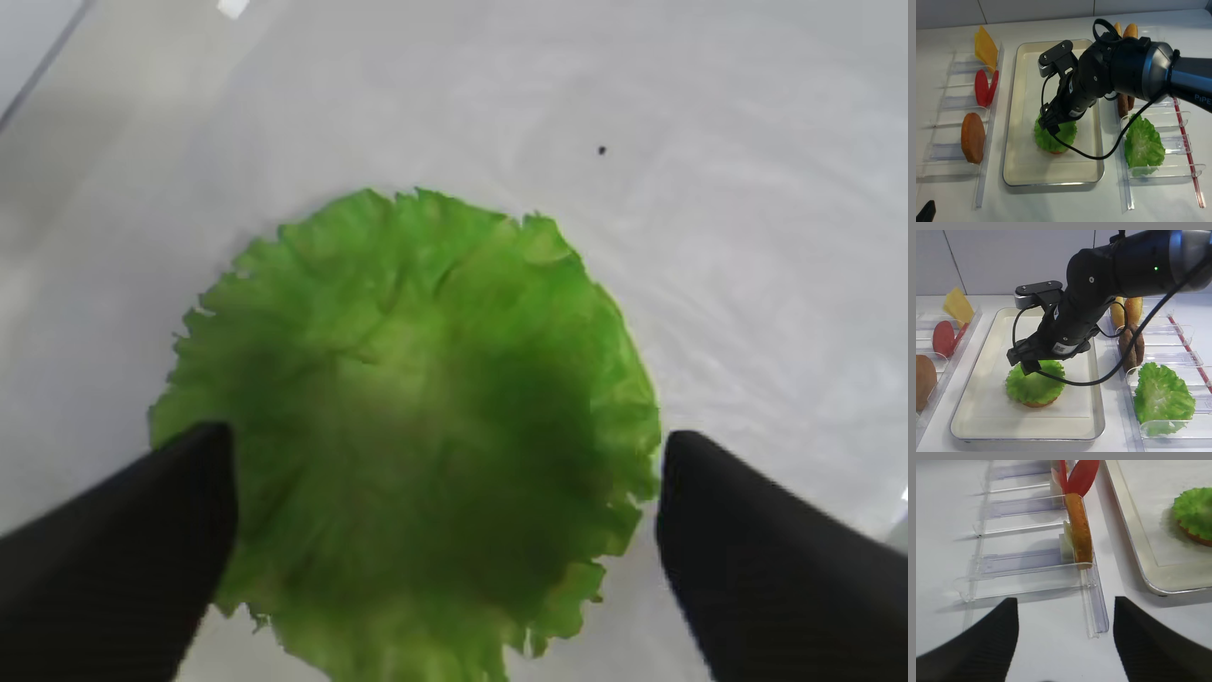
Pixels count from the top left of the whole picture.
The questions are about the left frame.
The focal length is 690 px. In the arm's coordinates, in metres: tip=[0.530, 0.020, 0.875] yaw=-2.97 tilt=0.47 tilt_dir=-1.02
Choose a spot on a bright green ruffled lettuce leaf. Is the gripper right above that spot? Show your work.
Bright green ruffled lettuce leaf: pixel (410, 441)
Where the gripper would land: (486, 436)
Offset right in the image ≈ -0.018 m
Offset up in the image ≈ -0.001 m
Image right, in the arm's axes = (cos(yaw), sin(yaw)) = (cos(-2.97), sin(-2.97)) = (-0.985, -0.171)
Image up, in the arm's axes = (-sin(yaw), cos(yaw)) = (0.171, -0.985)
Move = offset right · image right + offset up · image up = -0.018 · (-0.985, -0.171) + (-0.001) · (0.171, -0.985) = (0.018, 0.004) m
New position = tip + move = (0.530, 0.020) + (0.018, 0.004) = (0.548, 0.024) m
Distance to move = √(0.018² + 0.004²) = 0.018 m
Lined up (within 0.02 m)? 0.018 < 0.02, so yes
